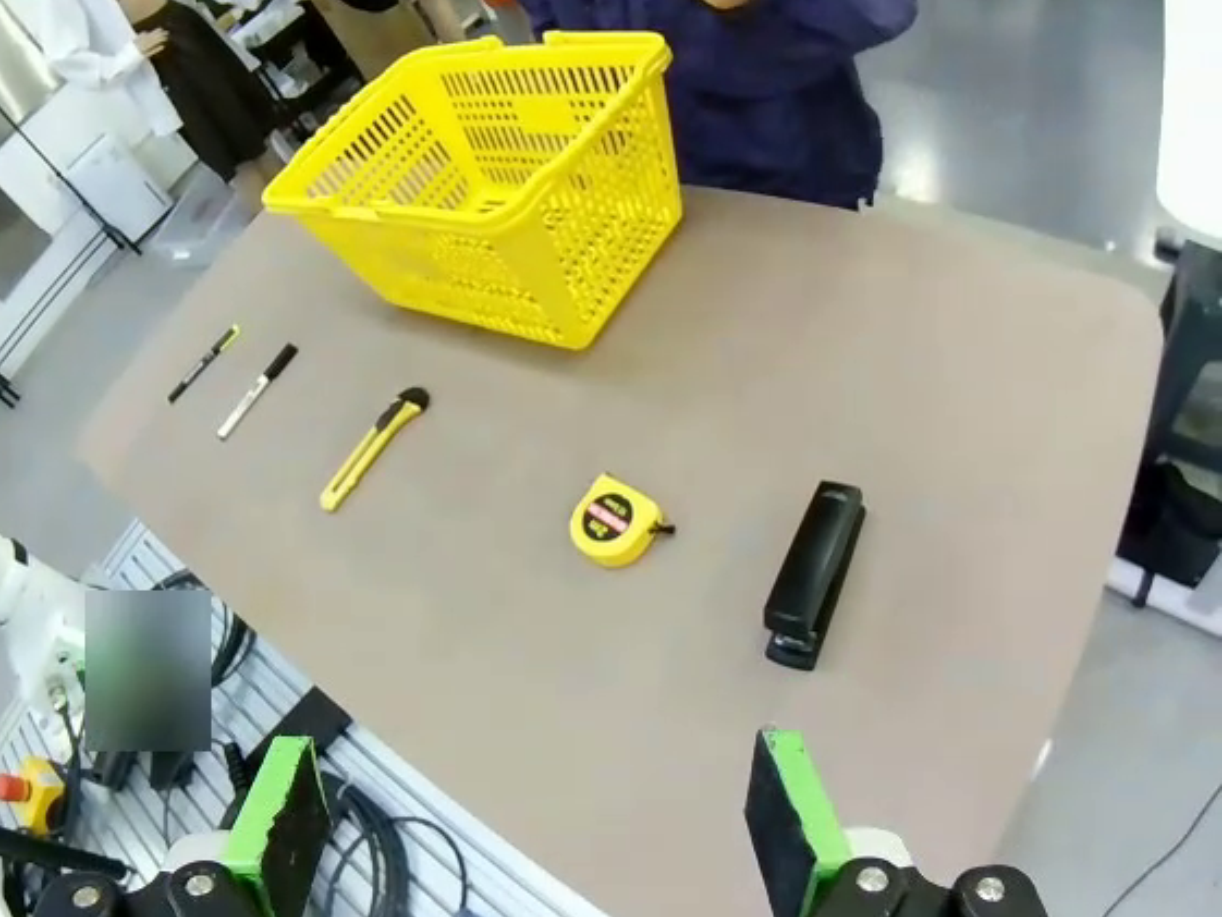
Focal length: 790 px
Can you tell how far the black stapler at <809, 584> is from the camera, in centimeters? It's roughly 44.4 cm from the lens.
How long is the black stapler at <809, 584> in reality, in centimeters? My estimate is 12.0 cm.
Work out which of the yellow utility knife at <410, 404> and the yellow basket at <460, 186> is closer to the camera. Pretty sure it's the yellow utility knife.
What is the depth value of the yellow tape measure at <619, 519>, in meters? About 0.556 m from the camera.
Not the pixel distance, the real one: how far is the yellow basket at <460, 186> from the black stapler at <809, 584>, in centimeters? Around 63.5 cm.
